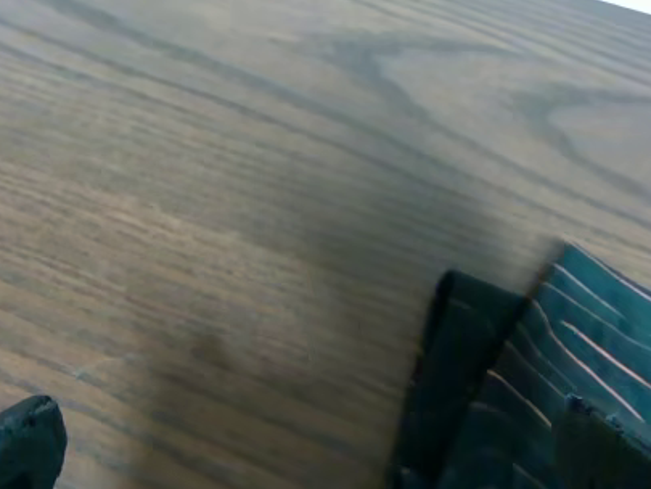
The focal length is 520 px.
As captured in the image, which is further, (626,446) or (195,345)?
(195,345)

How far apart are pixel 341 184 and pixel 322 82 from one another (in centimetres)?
5.7

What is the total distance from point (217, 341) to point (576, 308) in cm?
12.5

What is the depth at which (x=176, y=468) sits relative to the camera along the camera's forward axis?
6.08 inches

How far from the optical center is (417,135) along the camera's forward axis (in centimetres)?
22.8

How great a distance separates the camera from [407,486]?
0.15 metres

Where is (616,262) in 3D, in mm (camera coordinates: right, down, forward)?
(115, 7, 209)

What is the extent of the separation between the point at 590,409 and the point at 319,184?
141mm

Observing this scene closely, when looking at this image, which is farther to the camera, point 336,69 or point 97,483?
point 336,69

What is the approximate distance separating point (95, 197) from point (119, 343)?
60mm

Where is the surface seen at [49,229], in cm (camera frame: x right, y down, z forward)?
(-10.1, -0.6, 18.7)

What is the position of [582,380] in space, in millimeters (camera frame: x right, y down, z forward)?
(86, 45, 176)

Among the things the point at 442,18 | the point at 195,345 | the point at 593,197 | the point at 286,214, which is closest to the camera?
the point at 195,345

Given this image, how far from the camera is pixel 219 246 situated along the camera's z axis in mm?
192

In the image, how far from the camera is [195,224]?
0.20 metres

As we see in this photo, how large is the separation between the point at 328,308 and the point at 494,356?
5.8 centimetres

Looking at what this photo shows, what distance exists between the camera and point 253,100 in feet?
0.75

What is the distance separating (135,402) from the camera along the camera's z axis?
6.38 inches

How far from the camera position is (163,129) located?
21.5cm

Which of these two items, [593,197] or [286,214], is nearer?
[286,214]

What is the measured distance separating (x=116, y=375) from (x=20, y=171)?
93 millimetres

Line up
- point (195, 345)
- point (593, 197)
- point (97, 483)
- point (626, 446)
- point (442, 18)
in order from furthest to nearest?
point (442, 18) → point (593, 197) → point (195, 345) → point (97, 483) → point (626, 446)

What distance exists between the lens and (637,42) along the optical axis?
278 mm
